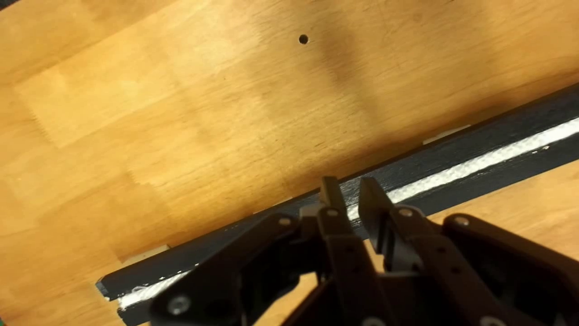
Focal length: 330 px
Operator: what is distance of the spot at (93, 14) to the camera
Give it in centimeters. Round it.
Robot: 34
Operator: How far is the spot at (206, 277) from the spot at (248, 171)? Give it in centimeters. Round it.
Robot: 29
Operator: Is the spot at (206, 277) or is the spot at (374, 167) the farther one from the camera?
Robot: spot at (374, 167)
Operator: Can you tell how far the spot at (169, 168) is from the camera? Give it in centimeters. Round it.
Robot: 38
